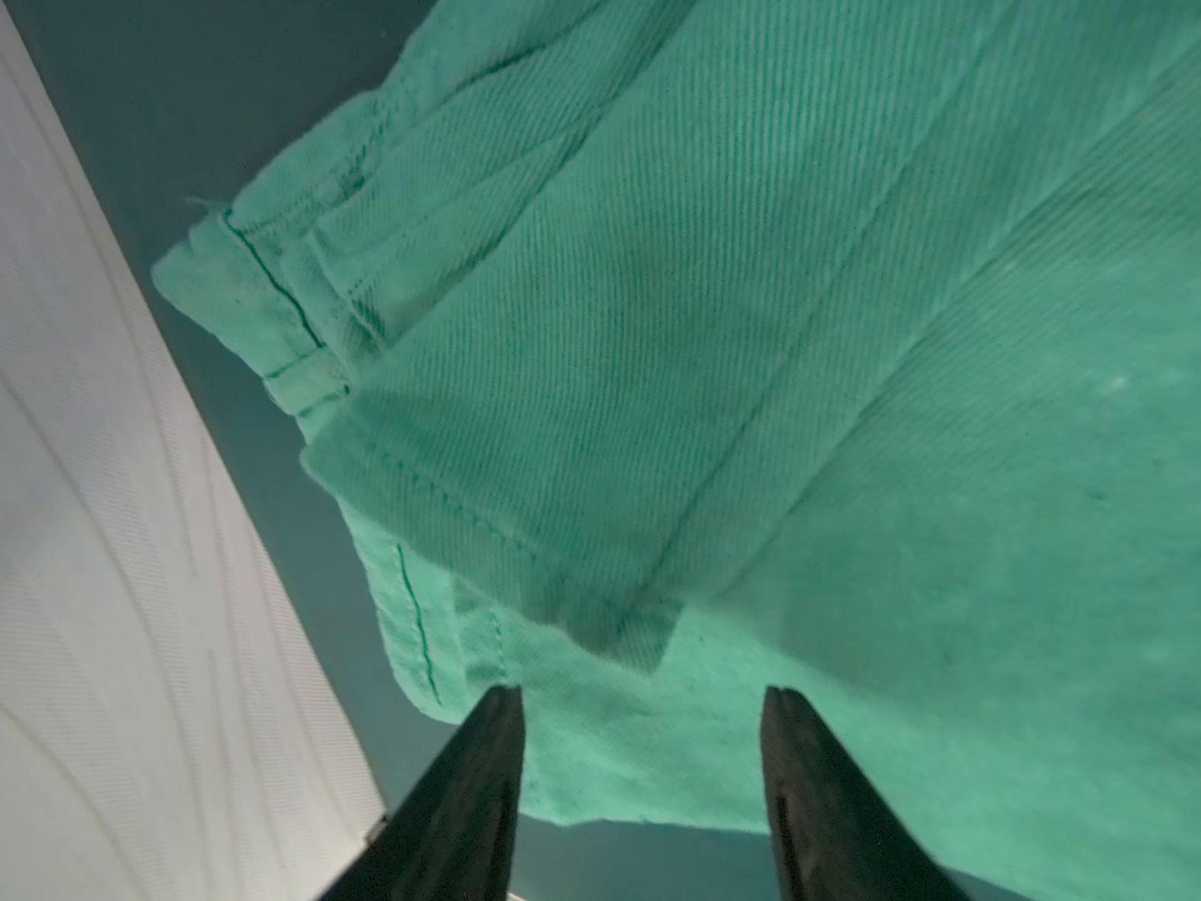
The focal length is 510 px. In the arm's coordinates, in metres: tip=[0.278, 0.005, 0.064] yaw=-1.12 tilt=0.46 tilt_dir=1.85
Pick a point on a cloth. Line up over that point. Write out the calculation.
Cloth: at (821, 342)
Spot straight below the gripper: (707, 610)
Gap right in the picture ≈ 0.019 m
Gap up in the picture ≈ 0.062 m
Picture right, in the arm's axes = (cos(yaw), sin(yaw)) = (cos(-1.12), sin(-1.12)) = (0.436, -0.900)
Picture up, in the arm's axes = (-sin(yaw), cos(yaw)) = (0.900, 0.436)
Move = gap right × picture right + gap up × picture up = 0.019 × (0.436, -0.900) + 0.062 × (0.900, 0.436) = (0.064, 0.010) m
Goal = tip + move = (0.278, 0.005) + (0.064, 0.010) = (0.342, 0.015) m
Length of the move = √(0.064² + 0.010²) = 0.065 m
Lined up before the move (within 0.02 m)? 0.065 ≥ 0.02, so no
